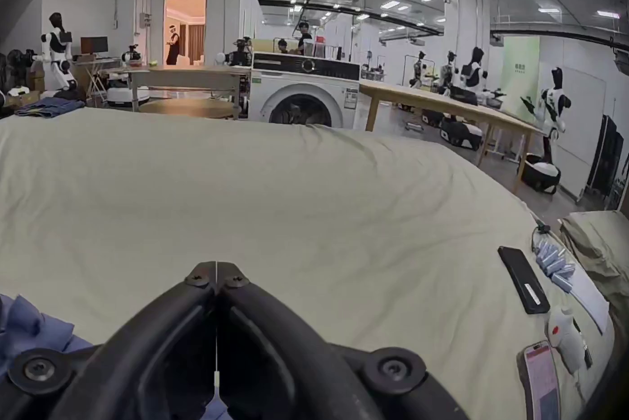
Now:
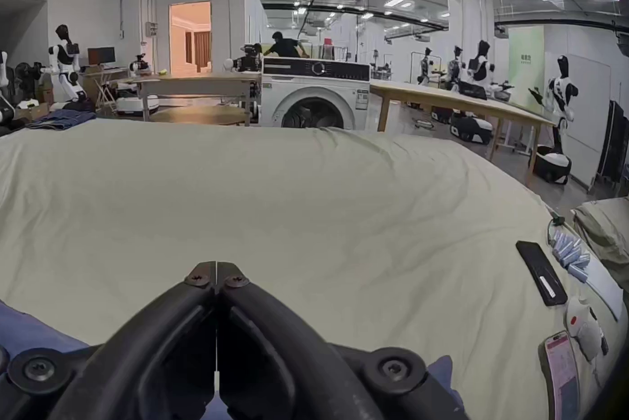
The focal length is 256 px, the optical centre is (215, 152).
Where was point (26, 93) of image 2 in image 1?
[17, 80]
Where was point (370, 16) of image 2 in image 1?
[366, 17]
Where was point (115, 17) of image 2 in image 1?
[109, 7]
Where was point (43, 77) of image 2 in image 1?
[35, 65]
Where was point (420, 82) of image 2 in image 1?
[412, 85]
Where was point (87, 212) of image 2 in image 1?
[69, 199]
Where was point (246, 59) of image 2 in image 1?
[238, 54]
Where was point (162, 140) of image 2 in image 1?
[149, 131]
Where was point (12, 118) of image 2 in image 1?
[2, 105]
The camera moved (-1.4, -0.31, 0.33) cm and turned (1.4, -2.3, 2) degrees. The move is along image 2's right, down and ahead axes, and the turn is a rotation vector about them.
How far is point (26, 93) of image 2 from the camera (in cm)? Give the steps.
Same point in image 1: (17, 80)
Lens distortion: too large to triangulate
Depth by eye ≈ 366.4 cm
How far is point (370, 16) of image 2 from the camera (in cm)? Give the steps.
Same point in image 1: (366, 17)
Lens distortion: too large to triangulate
Depth by eye ≈ 633.1 cm
